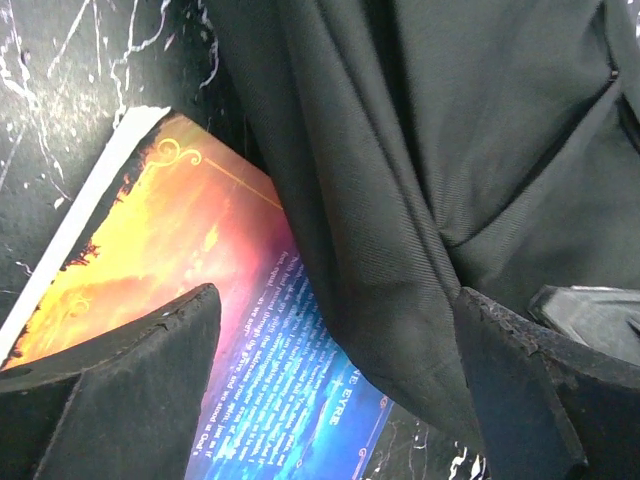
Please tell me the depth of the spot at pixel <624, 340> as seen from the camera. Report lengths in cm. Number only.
16.5
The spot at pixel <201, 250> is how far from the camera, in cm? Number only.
17.7
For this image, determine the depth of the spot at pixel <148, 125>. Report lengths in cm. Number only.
15.3
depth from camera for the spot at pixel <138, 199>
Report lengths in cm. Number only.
15.8
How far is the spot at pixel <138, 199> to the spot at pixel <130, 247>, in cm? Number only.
1.8
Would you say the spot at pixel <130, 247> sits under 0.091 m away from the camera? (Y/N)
N
